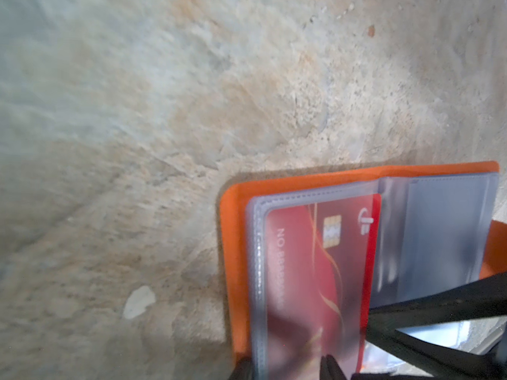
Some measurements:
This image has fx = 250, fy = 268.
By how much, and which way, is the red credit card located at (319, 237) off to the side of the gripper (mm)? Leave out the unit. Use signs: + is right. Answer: 13
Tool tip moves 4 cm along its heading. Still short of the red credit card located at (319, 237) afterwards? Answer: No.
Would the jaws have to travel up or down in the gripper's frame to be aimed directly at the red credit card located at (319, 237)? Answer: up
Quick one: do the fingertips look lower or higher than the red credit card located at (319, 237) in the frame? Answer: Lower.
